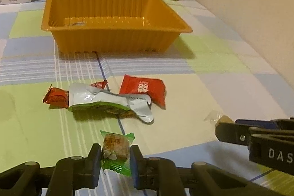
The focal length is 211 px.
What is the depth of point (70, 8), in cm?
46.7
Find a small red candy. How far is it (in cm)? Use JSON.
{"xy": [56, 98], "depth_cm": 27.0}
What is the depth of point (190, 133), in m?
0.275
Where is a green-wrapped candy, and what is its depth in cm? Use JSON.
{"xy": [116, 149], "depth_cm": 15.5}
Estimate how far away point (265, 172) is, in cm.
23.6
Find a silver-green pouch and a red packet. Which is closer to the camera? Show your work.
Silver-green pouch: at (106, 103), depth ≈ 26.2 cm
Red packet: at (142, 89), depth ≈ 29.7 cm
Comparison: 26.2 < 29.7
Closer: silver-green pouch
